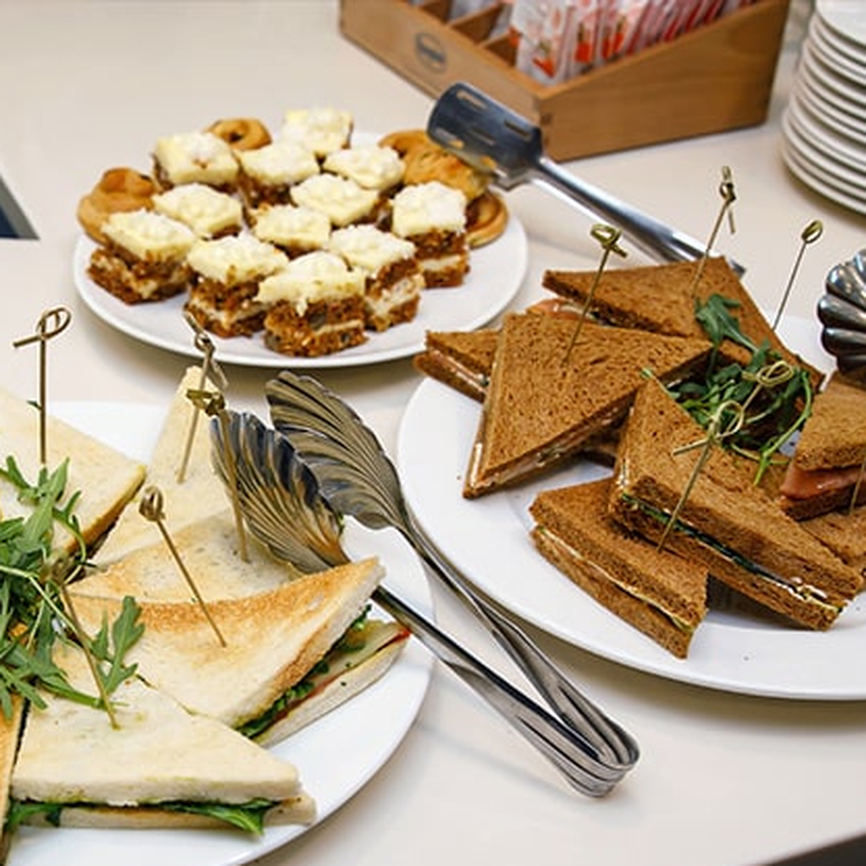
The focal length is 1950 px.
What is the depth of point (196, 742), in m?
0.697
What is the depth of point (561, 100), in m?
1.142
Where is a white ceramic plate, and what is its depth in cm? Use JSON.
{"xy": [94, 852], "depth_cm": 67.8}
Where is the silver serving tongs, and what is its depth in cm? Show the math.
Pixel: (318, 549)
Edges: (210, 433), (609, 790)
Apparent size = sqrt((609 - 210)**2 + (790 - 433)**2) = 535 px
Physical size ~ 21.1 cm
Depth = focal length * physical size / apparent size = 1950 * 21.1 / 535 = 76.9 cm
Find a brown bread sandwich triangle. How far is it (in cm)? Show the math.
Pixel: (667, 300)
Edges: (545, 277), (813, 368)
Apparent size = sqrt((813 - 545)**2 + (368 - 277)**2) = 283 px
Physical size ~ 13.9 cm
Depth = focal length * physical size / apparent size = 1950 * 13.9 / 283 = 95.8 cm
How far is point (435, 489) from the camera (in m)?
0.840
